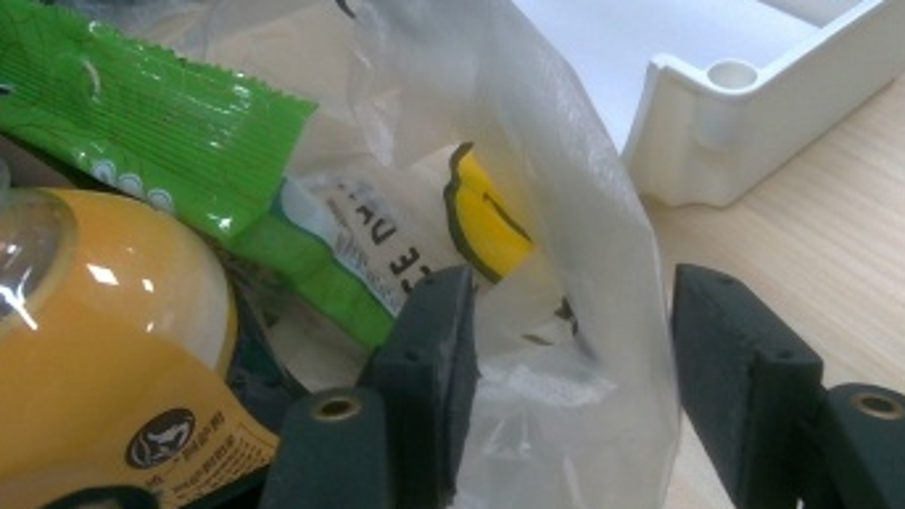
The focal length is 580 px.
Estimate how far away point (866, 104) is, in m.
0.28
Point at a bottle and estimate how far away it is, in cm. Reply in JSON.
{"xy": [83, 338], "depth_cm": 8.6}
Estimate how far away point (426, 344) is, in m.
0.08
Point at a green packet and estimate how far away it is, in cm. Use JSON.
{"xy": [133, 114], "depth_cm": 11.5}
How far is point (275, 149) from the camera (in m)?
0.10
